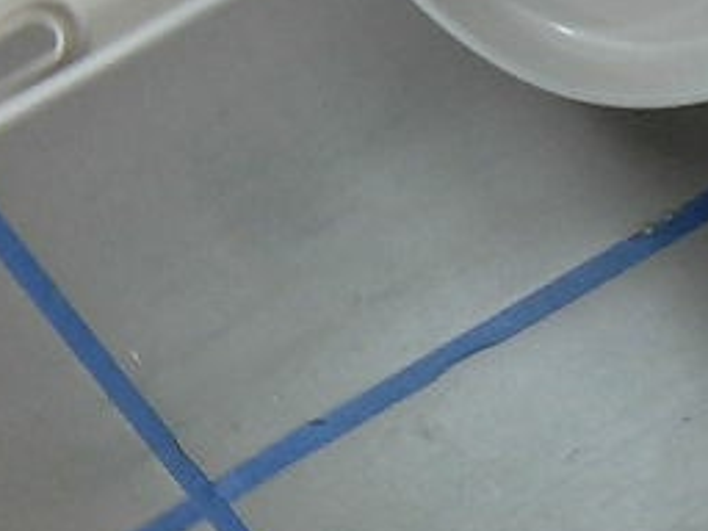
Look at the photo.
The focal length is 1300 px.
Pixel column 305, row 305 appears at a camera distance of 445 mm.
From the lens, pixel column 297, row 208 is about 436 mm away.
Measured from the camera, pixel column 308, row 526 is 468 mm away.
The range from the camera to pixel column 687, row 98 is 402 mm.
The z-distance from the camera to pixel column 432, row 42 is 414 mm.
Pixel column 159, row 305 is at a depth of 451 mm.
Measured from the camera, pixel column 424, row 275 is 436 mm away.
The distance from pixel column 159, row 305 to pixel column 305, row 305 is 49 mm.
